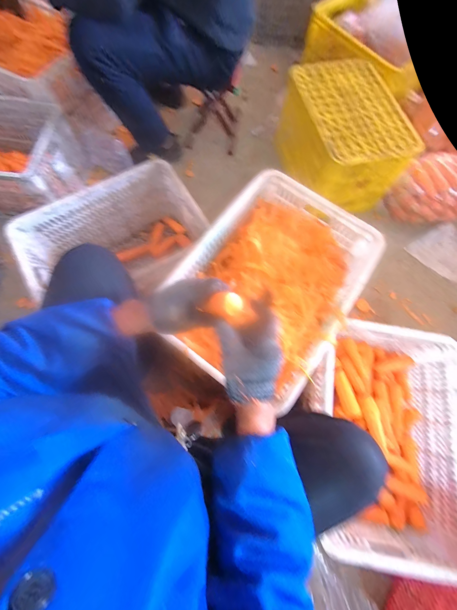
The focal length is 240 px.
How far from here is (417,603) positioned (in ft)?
2.219

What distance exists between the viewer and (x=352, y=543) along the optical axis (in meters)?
0.556

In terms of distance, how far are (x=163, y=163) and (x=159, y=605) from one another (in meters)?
0.938

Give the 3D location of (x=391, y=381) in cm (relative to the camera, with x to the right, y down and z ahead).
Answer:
(51.1, 24.0, 76.3)

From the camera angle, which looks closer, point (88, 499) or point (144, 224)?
point (88, 499)

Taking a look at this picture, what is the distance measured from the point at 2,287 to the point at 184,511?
1128mm

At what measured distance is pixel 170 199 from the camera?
94.2cm

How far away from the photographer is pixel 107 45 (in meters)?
0.679

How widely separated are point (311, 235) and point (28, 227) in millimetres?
893

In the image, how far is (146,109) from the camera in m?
0.916

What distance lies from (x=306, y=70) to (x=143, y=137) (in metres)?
0.716

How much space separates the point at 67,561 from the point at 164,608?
76 millimetres

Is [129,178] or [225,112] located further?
[225,112]

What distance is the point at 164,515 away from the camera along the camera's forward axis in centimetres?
22.1

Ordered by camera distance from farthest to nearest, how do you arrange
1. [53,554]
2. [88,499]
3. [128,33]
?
[128,33]
[88,499]
[53,554]

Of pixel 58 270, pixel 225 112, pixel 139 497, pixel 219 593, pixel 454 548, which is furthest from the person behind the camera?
pixel 225 112

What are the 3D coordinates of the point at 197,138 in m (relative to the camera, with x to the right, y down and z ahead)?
(-0.151, -0.823, 1.204)

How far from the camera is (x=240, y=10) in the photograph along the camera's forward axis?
0.757 m

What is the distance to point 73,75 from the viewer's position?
95.0 centimetres

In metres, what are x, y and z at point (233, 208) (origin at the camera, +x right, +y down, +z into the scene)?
(0.013, -0.281, 0.707)

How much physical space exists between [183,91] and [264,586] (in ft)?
5.828

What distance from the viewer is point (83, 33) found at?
0.637 metres

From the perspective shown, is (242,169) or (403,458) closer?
(403,458)
